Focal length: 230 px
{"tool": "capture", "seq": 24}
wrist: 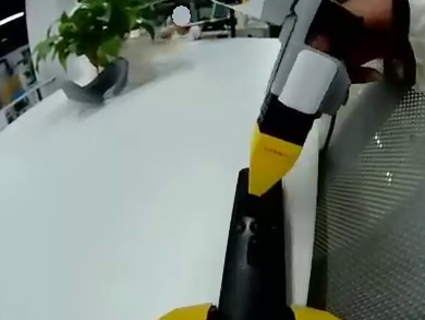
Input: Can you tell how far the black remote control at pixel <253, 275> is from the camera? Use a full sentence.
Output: The distance between the lens and the black remote control at pixel <253, 275> is 11.6 centimetres.
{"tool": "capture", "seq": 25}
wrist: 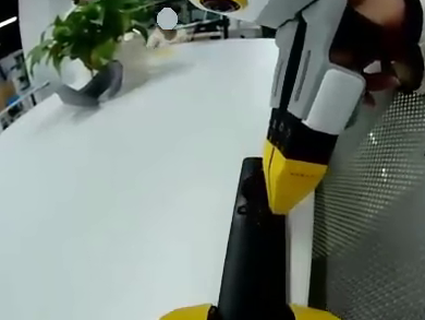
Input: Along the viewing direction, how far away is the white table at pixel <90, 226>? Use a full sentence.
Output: The white table at pixel <90, 226> is at a depth of 18.5 centimetres.
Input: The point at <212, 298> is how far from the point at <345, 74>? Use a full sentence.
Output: The distance from the point at <345, 74> to the point at <212, 298> is 13.9 centimetres.
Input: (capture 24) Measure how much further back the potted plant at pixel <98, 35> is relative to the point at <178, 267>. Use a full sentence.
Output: Behind the point at <178, 267>, at a greater camera distance, sits the potted plant at pixel <98, 35>, by 32.0 centimetres.
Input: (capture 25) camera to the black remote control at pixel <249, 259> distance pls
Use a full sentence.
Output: The estimated depth of the black remote control at pixel <249, 259> from the camera is 12.8 centimetres.
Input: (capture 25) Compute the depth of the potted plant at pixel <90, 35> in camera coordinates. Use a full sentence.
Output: Looking through the camera, the potted plant at pixel <90, 35> is about 44.9 centimetres away.
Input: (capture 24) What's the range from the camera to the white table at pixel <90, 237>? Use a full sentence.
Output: Relative to the camera, the white table at pixel <90, 237> sits at a depth of 17.4 centimetres.
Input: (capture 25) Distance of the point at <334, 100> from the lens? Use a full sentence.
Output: Measured from the camera, the point at <334, 100> is 8.7 centimetres away.
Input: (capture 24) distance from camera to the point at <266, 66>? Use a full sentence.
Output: The z-distance from the camera to the point at <266, 66> is 56.6 centimetres.
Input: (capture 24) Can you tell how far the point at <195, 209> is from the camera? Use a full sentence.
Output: The distance between the lens and the point at <195, 209> is 18.5 centimetres.
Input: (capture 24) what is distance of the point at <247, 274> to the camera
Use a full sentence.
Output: From where the picture was taken, the point at <247, 274> is about 11.7 centimetres away.
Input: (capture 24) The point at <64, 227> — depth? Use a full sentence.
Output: Seen from the camera, the point at <64, 227> lies at a depth of 18.7 centimetres.
